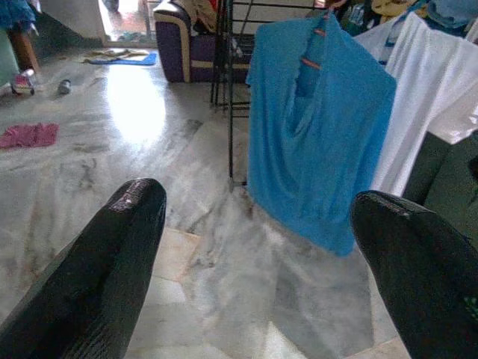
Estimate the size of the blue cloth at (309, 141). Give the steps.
Physical size ≈ 59.1 cm
Endpoints: (292, 229), (334, 17)
Size in the image = √((334 − 292)² + (229 − 17)²) = 216 px
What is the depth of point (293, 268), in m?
1.027
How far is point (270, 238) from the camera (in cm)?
112.0
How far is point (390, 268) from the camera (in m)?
0.080
